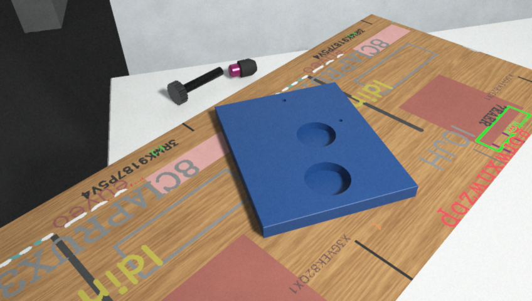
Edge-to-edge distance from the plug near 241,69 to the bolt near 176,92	1 cm
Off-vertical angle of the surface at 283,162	90 deg
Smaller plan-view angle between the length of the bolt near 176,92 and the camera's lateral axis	45 deg
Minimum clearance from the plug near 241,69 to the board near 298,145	6 cm
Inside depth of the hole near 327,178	1 cm
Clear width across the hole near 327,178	4 cm
